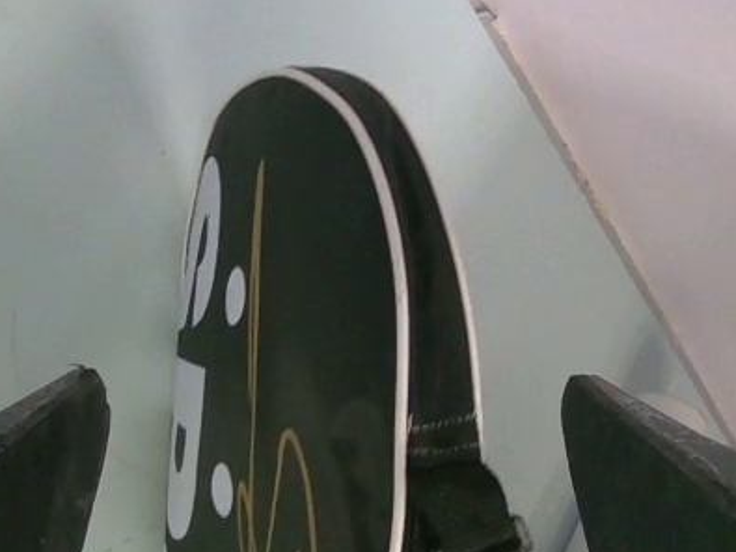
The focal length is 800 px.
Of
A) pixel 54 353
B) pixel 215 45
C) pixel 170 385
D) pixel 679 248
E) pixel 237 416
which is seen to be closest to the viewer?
pixel 237 416

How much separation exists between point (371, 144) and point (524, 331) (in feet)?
1.346

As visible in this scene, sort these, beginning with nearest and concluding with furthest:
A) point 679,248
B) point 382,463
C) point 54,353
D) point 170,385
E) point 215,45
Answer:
point 382,463
point 54,353
point 170,385
point 215,45
point 679,248

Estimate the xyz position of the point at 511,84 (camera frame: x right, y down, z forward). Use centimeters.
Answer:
(10.7, -14.3, 60.9)

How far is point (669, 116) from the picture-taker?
23.68 inches

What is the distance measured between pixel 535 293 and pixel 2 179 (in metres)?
0.400

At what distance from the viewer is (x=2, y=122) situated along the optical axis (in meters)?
0.357

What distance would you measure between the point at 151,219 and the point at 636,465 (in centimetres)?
33.3

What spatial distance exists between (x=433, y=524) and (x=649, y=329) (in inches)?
23.13

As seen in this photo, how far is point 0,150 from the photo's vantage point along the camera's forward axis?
1.168ft

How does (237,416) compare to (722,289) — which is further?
(722,289)

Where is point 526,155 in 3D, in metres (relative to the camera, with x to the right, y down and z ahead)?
(0.119, -0.090, 0.611)

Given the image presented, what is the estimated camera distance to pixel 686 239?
68.7 centimetres

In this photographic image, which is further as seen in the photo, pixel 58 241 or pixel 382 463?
pixel 58 241

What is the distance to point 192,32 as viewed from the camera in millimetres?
426

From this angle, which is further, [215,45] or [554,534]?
[554,534]

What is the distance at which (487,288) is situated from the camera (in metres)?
0.581

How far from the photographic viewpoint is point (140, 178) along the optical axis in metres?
0.402

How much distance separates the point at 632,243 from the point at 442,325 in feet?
1.829

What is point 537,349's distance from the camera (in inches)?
24.51

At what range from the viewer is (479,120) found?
582 mm

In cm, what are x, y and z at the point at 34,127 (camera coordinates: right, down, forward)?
(-15.5, -6.9, 36.7)

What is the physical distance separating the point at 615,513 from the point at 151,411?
0.319 metres
